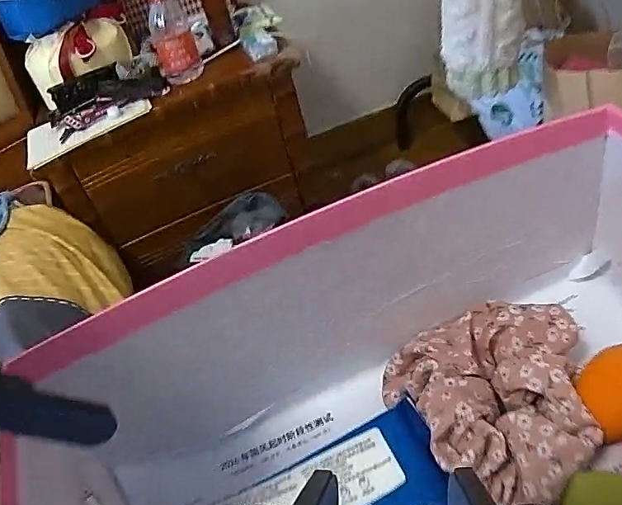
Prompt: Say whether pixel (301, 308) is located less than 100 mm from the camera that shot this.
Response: No.

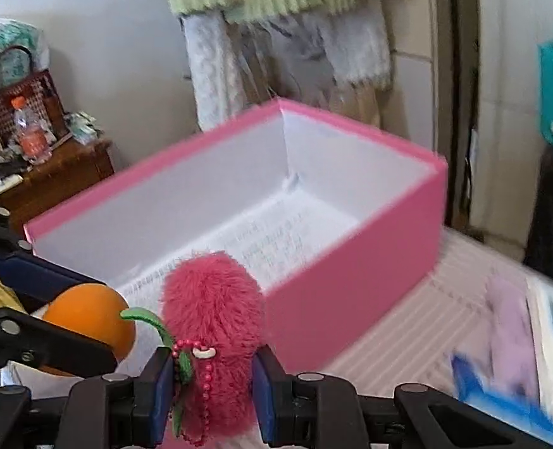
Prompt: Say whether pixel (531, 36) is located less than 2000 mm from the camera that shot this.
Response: Yes.

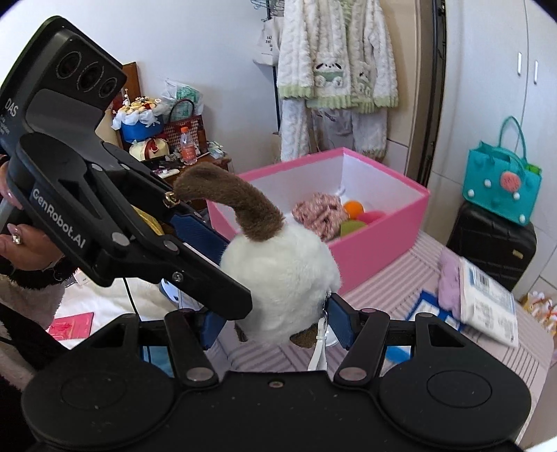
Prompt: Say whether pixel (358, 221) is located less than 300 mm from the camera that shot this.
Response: No.

